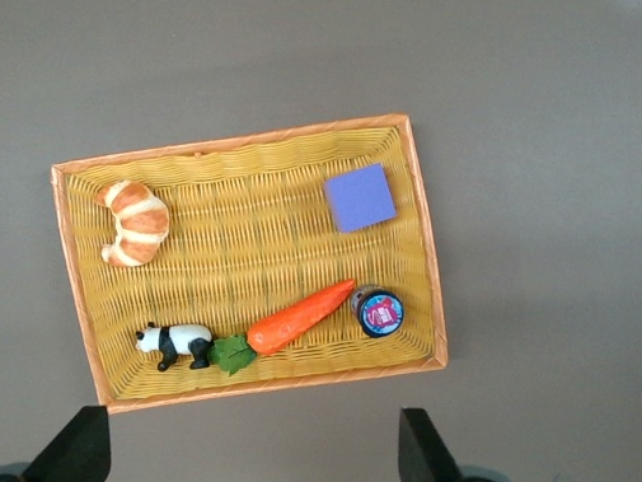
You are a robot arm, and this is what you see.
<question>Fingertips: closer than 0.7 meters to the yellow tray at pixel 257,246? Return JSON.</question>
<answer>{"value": true}</answer>
